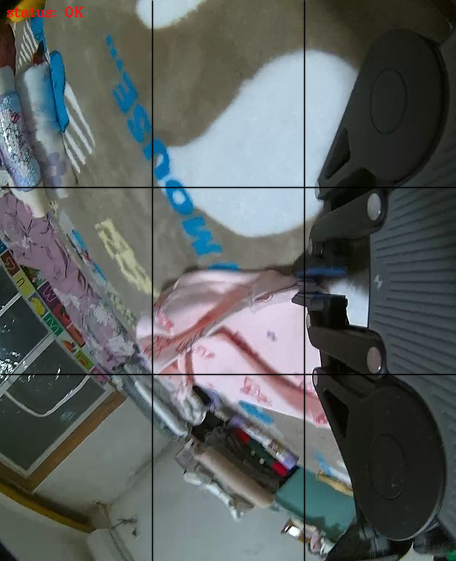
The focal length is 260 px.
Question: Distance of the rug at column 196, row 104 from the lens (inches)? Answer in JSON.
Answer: {"value_in": 4.2}

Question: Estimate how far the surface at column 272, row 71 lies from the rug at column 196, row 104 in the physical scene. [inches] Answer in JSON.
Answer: {"value_in": 1.9}

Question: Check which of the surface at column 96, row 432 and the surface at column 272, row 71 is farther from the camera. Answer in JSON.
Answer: {"value": "surface at column 96, row 432"}

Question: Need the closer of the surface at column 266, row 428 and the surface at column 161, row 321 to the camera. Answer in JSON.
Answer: {"value": "surface at column 161, row 321"}

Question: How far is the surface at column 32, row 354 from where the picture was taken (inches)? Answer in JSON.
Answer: {"value_in": 53.0}

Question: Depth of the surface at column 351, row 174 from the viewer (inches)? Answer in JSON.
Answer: {"value_in": 2.5}

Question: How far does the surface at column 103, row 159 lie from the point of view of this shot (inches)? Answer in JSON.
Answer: {"value_in": 8.3}

